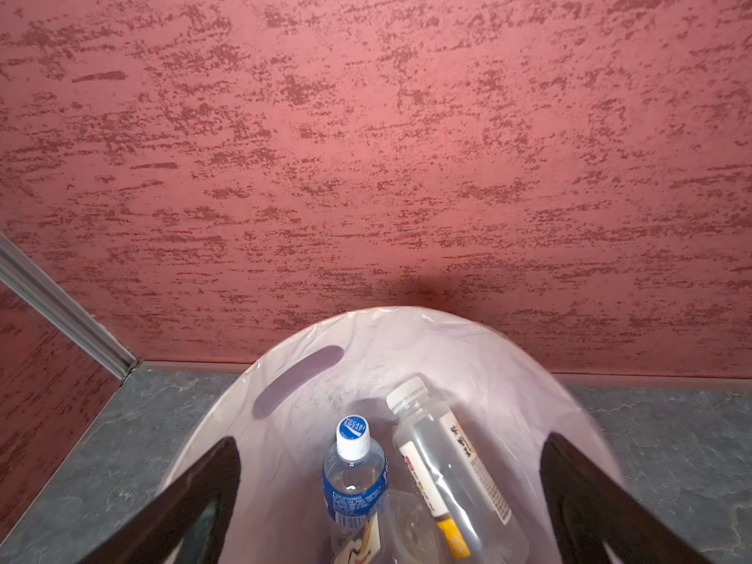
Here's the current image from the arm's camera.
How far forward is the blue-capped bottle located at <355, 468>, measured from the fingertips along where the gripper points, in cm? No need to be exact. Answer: About 13cm, forward only.
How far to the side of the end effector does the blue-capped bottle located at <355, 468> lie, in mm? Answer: Probably 26mm left.
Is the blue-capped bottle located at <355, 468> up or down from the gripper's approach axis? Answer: The gripper should go down.
